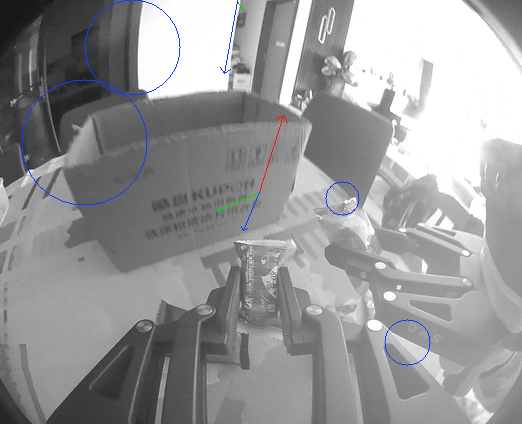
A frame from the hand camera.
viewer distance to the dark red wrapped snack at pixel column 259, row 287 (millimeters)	106
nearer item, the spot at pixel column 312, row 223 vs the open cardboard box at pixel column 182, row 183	open cardboard box at pixel column 182, row 183
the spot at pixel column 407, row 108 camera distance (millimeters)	2545
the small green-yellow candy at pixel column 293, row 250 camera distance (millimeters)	243
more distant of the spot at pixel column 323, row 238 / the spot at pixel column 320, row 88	spot at pixel column 320, row 88
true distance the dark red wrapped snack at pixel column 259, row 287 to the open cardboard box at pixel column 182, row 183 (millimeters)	105
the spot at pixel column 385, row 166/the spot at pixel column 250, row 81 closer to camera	spot at pixel column 385, row 166
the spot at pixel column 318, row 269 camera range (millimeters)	242
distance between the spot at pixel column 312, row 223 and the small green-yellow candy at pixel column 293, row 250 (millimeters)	74
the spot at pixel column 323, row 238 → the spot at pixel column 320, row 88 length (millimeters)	2679
